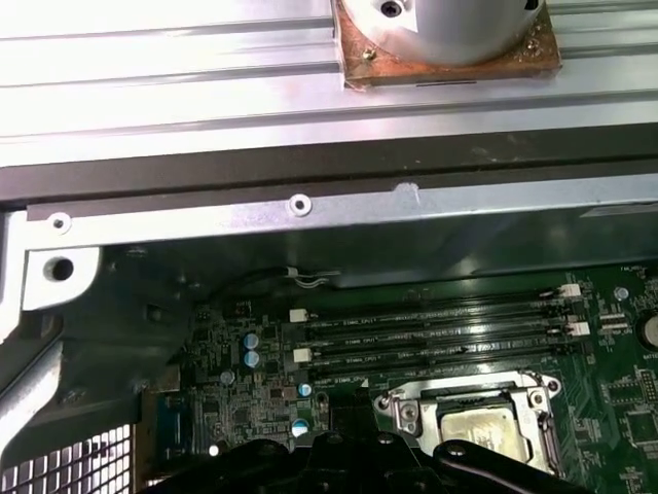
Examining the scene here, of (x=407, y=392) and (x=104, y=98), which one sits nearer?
(x=407, y=392)

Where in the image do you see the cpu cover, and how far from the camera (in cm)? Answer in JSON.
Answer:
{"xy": [462, 392], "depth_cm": 21.6}

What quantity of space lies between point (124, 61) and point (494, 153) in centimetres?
29.1

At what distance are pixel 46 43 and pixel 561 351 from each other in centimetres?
39.3

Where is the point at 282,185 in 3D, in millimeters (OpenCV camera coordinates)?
(-9, -14, 87)

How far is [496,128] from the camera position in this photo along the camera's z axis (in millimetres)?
282

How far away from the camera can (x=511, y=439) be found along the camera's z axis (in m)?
0.207

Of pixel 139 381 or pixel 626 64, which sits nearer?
pixel 139 381

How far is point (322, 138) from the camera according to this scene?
276mm

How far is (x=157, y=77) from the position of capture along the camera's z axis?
11.20 inches

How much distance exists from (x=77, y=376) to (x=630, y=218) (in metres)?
0.183

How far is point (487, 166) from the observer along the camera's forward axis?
0.088 metres

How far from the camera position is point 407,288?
231 mm

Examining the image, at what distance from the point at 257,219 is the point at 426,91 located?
0.800ft

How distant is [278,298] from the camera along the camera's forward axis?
22.8 cm

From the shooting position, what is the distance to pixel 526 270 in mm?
228

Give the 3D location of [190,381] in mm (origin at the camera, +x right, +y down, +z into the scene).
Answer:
(-73, 69, 217)

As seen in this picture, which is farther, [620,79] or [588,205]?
[620,79]
